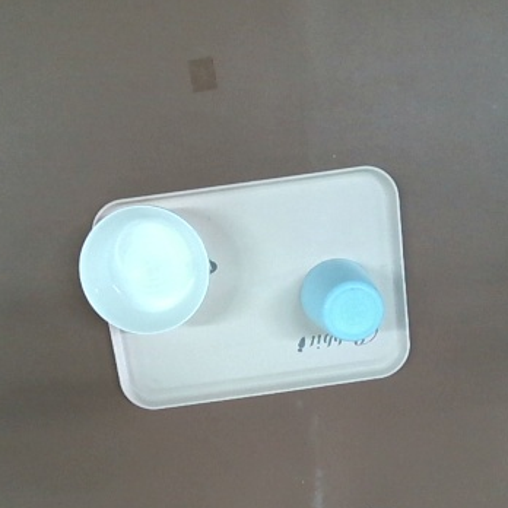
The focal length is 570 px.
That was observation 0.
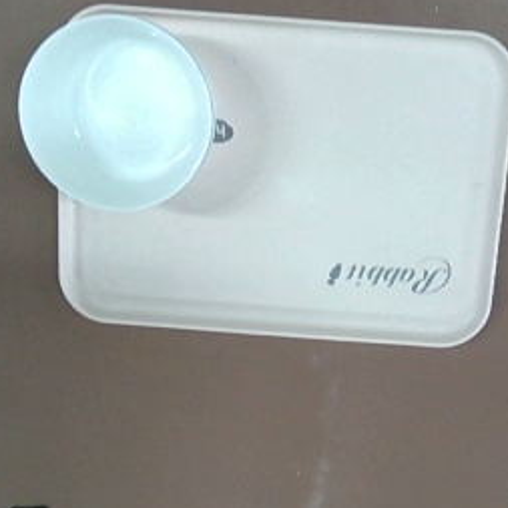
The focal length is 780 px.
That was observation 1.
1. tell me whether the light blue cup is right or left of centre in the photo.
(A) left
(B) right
(A) left
